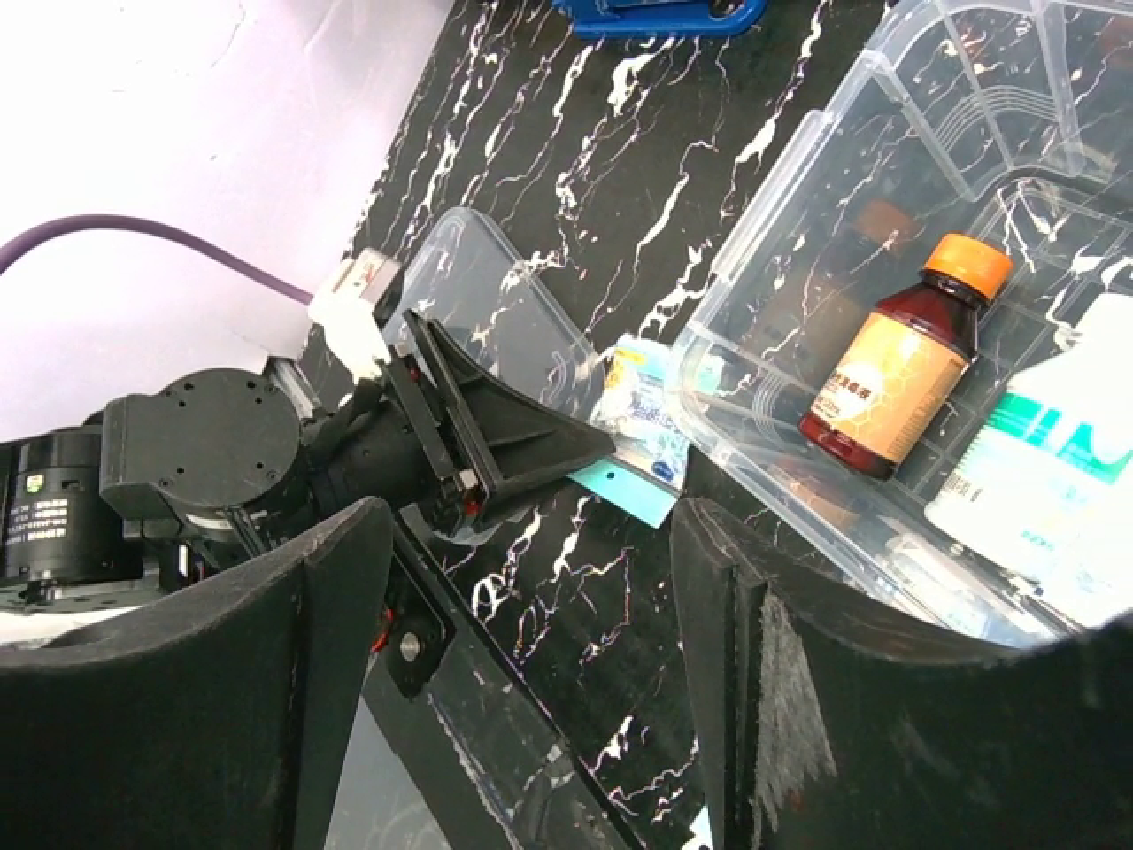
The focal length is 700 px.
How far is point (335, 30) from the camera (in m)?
0.603
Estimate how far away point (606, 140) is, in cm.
46.1
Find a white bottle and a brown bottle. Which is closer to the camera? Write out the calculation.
White bottle: at (1036, 496), depth ≈ 23.3 cm
Brown bottle: at (910, 353), depth ≈ 26.8 cm
Compare the depths: 23.3 < 26.8
Closer: white bottle
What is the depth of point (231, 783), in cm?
7.3
